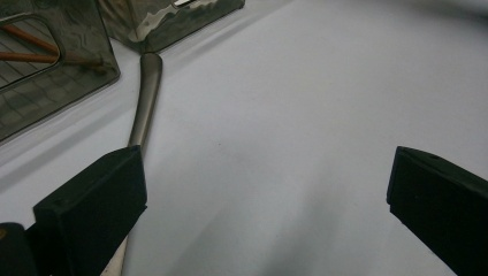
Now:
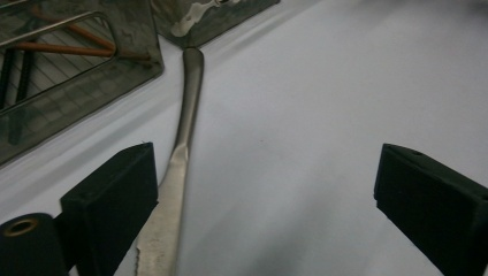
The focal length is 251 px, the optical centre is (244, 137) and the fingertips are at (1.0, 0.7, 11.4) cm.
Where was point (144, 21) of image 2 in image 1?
[94, 25]
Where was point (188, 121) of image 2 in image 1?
[142, 127]
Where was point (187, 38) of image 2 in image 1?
[145, 43]
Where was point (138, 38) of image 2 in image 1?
[88, 43]
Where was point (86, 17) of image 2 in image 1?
[20, 19]
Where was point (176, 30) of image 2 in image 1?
[133, 35]
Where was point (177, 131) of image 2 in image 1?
[130, 138]
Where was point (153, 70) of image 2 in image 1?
[108, 76]
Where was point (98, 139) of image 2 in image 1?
[44, 150]
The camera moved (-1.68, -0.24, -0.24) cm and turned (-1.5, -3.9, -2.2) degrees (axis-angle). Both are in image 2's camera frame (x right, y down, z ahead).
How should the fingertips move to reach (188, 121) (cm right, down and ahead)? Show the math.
Same point in image 1: (142, 127)
Lens distortion: small
Corrected for the turn = (142, 127) rotated by (1.5, 3.9, 2.2) degrees = (162, 117)
Shift in x = 162 − 188 = -26 px
Pixels from centre = 162 − 244 = -82 px
Depth = (focal length × move right − pixels from centre × move ahead) / shift = (251 × (-1.68) − (-82) × (-0.24)) / (-26) = (-421.68 − 19.68) / (-26) = -441.36 / (-26) = 17.0 cm
Right of the camera = (x − centre x) × depth / focal length = (188 − 244) × 17.0 / 251 = -3.8 cm
Down from the camera = (y − centre y) × depth / focal length = (121 − 137) × 17.0 / 251 = -1.1 cm
From the fingertips = (right, down, depth) − fingertips = (-3.8, -1.1, 17.0) − (1.0, 0.7, 11.4) = (-4.8, -1.8, 5.6) cm
Between the fingers? no
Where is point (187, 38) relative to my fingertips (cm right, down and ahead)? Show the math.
Same point in image 1: (145, 43)
Lens distortion: small
Corrected for the turn = (145, 43) rotated by (1.5, 3.9, 2.2) degrees = (167, 34)
Shift in x = 167 − 187 = -20 px
Pixels from centre = 167 − 244 = -77 px
Depth = (focal length × move right − pixels from centre × move ahead) / shift = (251 × (-1.68) − (-77) × (-0.24)) / (-20) = (-421.68 − 18.48) / (-20) = -440.16 / (-20) = 22.0 cm
Right of the camera = (x − centre x) × depth / focal length = (187 − 244) × 22.0 / 251 = -5.0 cm
Down from the camera = (y − centre y) × depth / focal length = (38 − 137) × 22.0 / 251 = -8.7 cm
From the fingertips = (right, down, depth) − fingertips = (-5.0, -8.7, 22.0) − (1.0, 0.7, 11.4) = (-6.0, -9.4, 10.6) cm
Between the fingers? no
